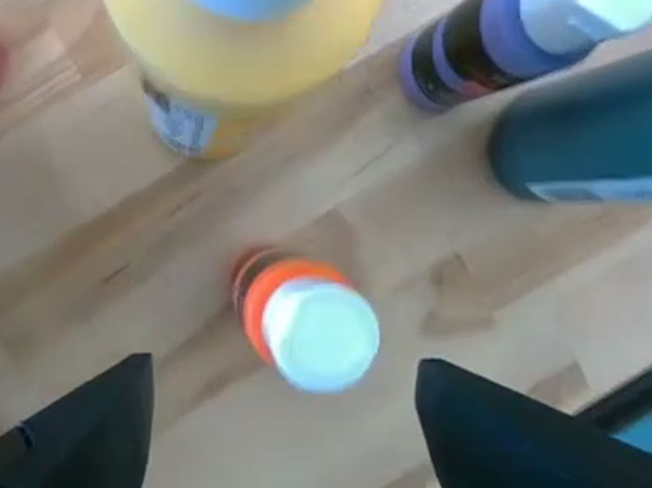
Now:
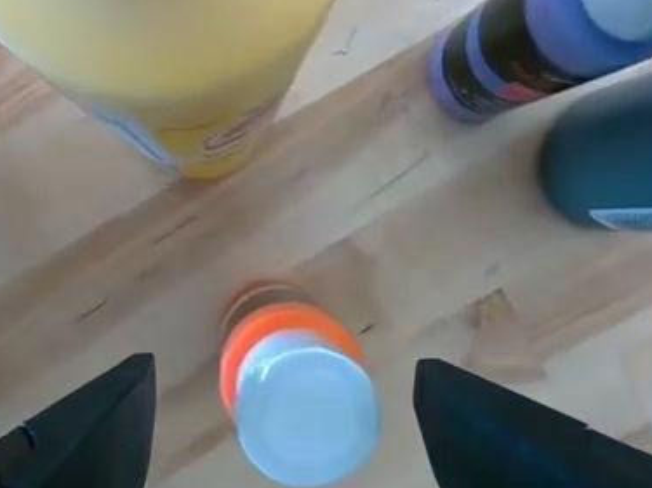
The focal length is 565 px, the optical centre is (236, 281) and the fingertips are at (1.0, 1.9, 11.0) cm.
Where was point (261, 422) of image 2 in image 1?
[294, 340]
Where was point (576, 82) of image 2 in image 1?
[515, 82]
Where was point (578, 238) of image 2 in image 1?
[520, 210]
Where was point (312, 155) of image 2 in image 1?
[303, 139]
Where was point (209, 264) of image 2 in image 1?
[216, 232]
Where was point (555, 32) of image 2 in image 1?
[501, 44]
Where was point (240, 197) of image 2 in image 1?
[242, 174]
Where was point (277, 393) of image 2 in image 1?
[305, 319]
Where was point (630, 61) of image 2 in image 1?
[556, 69]
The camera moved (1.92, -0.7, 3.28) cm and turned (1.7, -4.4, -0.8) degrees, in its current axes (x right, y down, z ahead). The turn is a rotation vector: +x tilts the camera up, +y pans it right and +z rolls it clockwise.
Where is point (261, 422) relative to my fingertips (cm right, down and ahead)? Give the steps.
Same point in image 1: (294, 340)
Lens distortion: small
Corrected for the turn = (294, 340) rotated by (-1.7, 4.4, 0.8) degrees = (338, 359)
Disparity in x = 338 - 261 = 77 px
Pixels from centre = 338 - 236 = 102 px
Depth = (focal length × move right - pixels from centre × move ahead) / disparity = (565 × 1.92 - 102 × 3.28) / 77 = (1084.8 - 334.56) / 77 = 750.24 / 77 = 9.7 cm
Right of the camera = (x - centre x) × depth / focal length = (261 - 236) × 9.7 / 565 = 0.4 cm
Down from the camera = (y - centre y) × depth / focal length = (422 - 281) × 9.7 / 565 = 2.4 cm
Offset = (right, down, depth) - fingertips = (0.4, 2.4, 9.7) - (1.0, 1.9, 11.0) = (-0.6, 0.5, -1.3) cm
Between the fingers? yes
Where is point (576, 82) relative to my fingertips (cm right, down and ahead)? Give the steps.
Same point in image 1: (515, 82)
Lens distortion: small
Corrected for the turn = (515, 82) rotated by (-1.7, 4.4, 0.8) degrees = (571, 97)
Disparity in y = 97 - 82 = 15 px
Pixels from centre = 97 - 281 = -184 px
Depth = (focal length × move down - pixels from centre × move ahead) / disparity = (565 × (-0.7) - (-184) × 3.28) / 15 = (-395.5 - (-603.52)) / 15 = 208.02 / 15 = 13.9 cm
Right of the camera ≈ 8.5 cm
Down from the camera ≈ -5.0 cm
Offset = (right, down, depth) - fingertips = (8.5, -5.0, 13.9) - (1.0, 1.9, 11.0) = (7.5, -6.9, 2.9) cm
Between the fingers? no
